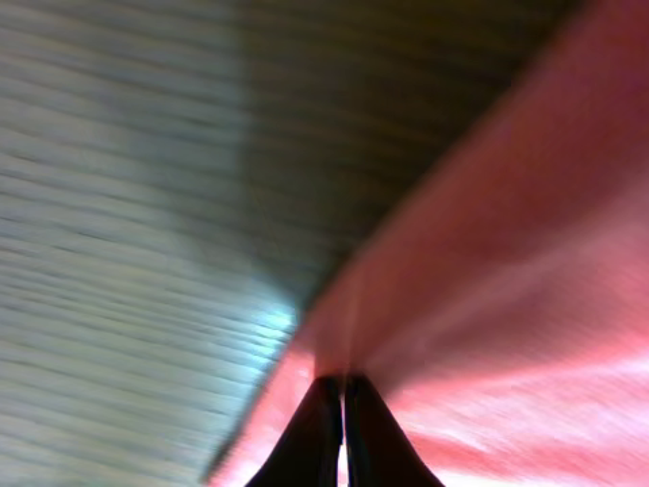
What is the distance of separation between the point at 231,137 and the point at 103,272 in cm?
4.1

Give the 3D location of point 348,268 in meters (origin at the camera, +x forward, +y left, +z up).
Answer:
(0.080, -0.004, -0.005)

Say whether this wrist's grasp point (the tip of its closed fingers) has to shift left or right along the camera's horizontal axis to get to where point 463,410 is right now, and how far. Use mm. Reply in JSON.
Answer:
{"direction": "right", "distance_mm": 28}

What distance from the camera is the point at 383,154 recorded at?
0.069 meters

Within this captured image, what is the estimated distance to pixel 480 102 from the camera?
0.063 m

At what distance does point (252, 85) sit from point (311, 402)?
5.5 cm

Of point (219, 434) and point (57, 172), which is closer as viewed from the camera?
point (57, 172)

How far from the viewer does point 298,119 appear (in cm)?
6.8

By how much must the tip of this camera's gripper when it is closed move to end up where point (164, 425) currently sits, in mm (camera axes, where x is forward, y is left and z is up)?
(15, 43, -12)

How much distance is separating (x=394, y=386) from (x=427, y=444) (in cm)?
2.2

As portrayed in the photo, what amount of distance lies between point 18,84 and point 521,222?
84 mm

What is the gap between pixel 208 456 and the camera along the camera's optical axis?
0.115 meters

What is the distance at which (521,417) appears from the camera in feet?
0.314

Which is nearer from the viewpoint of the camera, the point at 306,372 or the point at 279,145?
the point at 279,145

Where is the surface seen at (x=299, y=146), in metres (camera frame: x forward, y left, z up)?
(0.070, 0.004, 0.015)

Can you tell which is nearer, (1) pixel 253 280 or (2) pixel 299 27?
(2) pixel 299 27

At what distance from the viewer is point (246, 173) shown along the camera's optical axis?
0.239ft

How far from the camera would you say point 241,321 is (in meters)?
0.090

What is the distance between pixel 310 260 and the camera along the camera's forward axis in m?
0.080

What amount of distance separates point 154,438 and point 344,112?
97 millimetres

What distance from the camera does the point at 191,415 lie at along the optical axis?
0.107 meters

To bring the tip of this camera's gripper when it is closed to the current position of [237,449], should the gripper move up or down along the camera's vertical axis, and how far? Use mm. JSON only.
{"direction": "down", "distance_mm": 19}

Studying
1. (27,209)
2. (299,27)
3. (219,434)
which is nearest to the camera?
(299,27)

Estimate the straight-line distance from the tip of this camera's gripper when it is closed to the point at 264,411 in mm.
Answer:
20

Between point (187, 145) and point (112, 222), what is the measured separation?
0.074ft

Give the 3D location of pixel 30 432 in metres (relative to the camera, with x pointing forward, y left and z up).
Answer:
(0.120, 0.079, -0.051)

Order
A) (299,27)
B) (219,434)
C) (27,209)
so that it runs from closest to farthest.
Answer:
(299,27), (27,209), (219,434)
